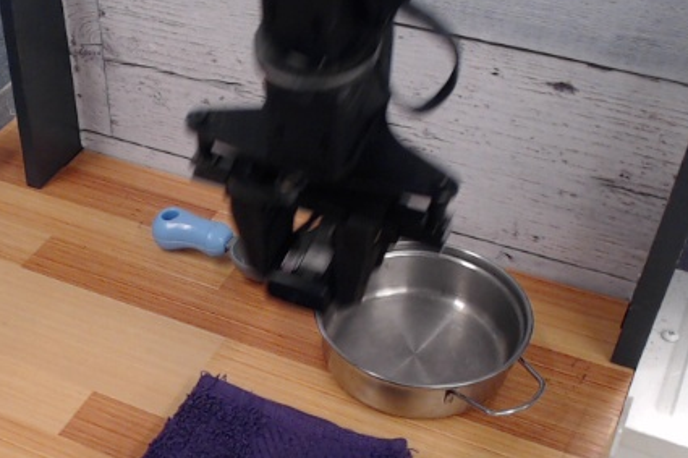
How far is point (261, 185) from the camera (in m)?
0.367
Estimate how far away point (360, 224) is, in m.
0.349
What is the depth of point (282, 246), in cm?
40.4
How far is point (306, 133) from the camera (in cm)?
33.2
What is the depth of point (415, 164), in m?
0.341
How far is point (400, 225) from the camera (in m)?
0.353
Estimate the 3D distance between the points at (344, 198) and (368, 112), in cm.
3.2
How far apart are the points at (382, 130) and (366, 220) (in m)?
0.034
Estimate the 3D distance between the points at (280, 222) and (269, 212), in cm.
1.7
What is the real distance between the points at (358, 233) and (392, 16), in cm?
7.9
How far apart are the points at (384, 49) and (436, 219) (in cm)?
6.1
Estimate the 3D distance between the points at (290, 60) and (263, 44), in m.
0.013
